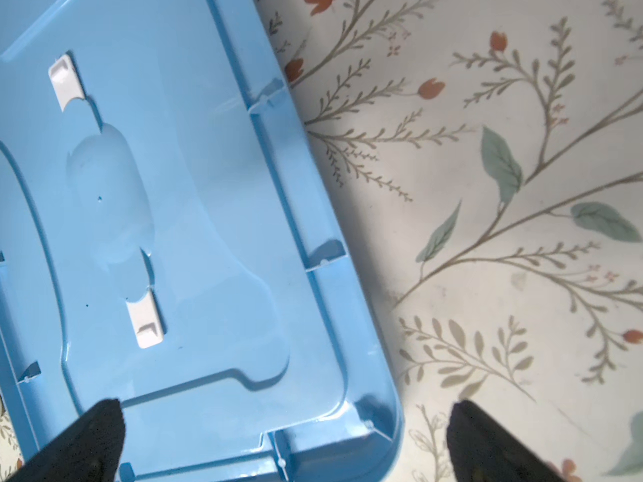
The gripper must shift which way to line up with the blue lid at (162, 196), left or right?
Left, no doubt.
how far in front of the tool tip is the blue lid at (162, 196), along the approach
10.9cm.
